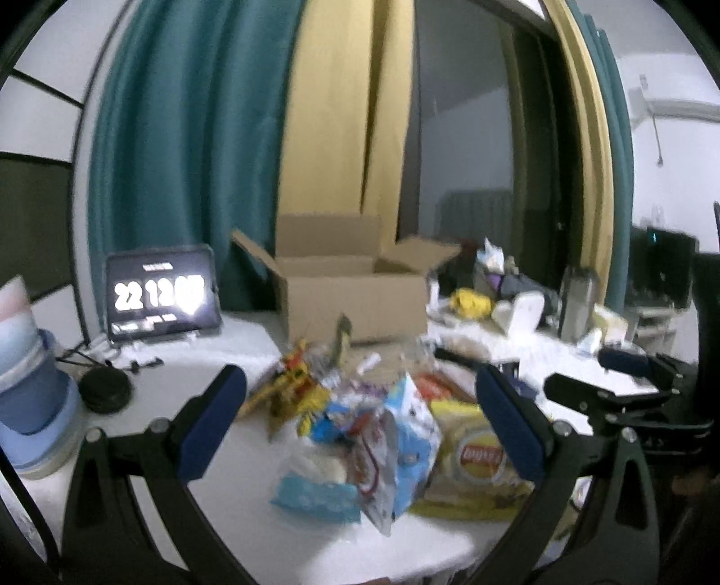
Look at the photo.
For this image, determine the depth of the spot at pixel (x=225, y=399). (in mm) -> 85
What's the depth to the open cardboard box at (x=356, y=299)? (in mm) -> 462
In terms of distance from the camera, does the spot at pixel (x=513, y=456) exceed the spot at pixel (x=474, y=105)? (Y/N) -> N
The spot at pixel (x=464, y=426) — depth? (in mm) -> 211
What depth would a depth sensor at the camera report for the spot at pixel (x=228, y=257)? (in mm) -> 554
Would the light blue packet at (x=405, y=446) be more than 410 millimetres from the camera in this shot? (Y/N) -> N
